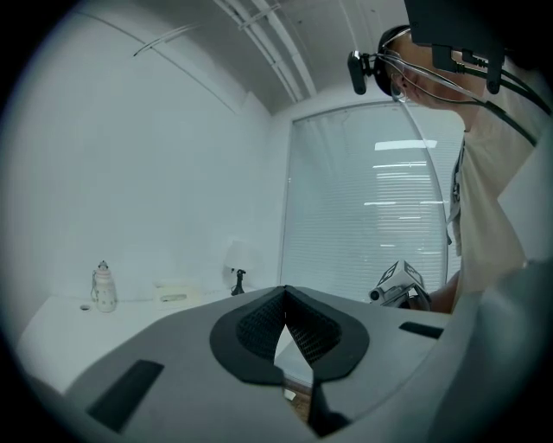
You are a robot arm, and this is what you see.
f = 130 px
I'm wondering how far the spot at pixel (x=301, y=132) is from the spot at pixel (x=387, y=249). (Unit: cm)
123.2 centimeters
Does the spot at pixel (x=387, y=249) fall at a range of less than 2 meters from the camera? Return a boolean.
True
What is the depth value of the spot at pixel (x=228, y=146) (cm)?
87.5 centimeters
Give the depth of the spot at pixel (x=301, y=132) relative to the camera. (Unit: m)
1.139 meters
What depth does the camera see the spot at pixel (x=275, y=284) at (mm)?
913 millimeters
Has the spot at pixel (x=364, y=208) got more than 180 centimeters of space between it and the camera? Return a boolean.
False
